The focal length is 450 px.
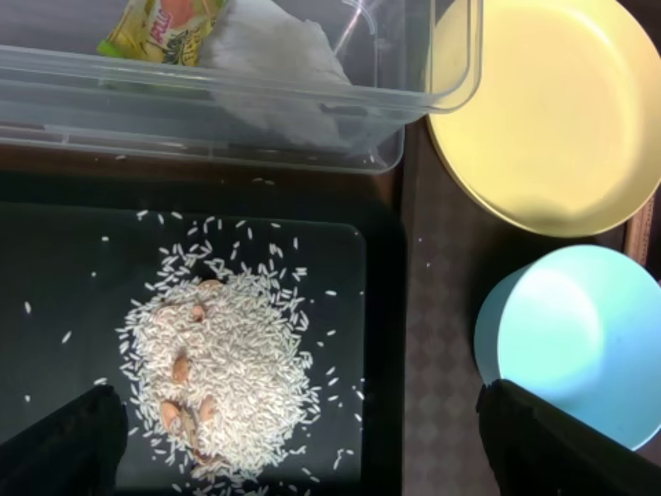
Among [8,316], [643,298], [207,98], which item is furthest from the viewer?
[643,298]

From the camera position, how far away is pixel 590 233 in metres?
0.30

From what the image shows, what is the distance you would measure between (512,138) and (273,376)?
0.744ft

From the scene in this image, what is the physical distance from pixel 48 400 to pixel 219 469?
10.2 centimetres

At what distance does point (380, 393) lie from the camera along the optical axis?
26.8cm

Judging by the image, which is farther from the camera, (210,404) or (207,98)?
(210,404)

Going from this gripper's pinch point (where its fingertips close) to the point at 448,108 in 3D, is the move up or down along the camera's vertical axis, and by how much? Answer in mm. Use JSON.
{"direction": "up", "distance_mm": 95}

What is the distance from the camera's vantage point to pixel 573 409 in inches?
11.62

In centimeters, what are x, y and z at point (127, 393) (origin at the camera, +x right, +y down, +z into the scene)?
(-11.4, 8.2, 24.3)

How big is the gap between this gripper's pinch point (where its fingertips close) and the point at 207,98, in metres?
0.15

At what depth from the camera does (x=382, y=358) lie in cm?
26.9

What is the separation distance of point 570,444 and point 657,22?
1.363 ft

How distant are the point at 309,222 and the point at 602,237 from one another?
0.694 ft

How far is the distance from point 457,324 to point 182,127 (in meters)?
0.21

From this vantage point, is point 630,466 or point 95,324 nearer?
point 630,466

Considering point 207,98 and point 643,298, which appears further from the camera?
point 643,298

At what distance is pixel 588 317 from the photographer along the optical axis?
30.8 centimetres

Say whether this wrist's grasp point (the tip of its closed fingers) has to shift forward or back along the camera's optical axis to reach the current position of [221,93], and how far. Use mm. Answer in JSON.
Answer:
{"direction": "forward", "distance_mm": 87}

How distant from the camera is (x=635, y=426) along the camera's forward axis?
269 millimetres

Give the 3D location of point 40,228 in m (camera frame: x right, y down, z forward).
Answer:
(-0.164, -0.011, 0.241)

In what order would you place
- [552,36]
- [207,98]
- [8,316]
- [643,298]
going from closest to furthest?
[207,98] < [8,316] < [643,298] < [552,36]

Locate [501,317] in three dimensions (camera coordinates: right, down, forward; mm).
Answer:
(98, 40, 263)

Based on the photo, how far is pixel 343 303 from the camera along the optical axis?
0.916 ft

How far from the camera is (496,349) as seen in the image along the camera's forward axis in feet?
0.87

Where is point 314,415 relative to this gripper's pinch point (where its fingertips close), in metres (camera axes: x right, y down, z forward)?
(-0.002, 0.066, 0.173)

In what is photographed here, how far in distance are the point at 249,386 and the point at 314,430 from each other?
0.05m

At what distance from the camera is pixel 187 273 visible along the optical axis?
0.26m
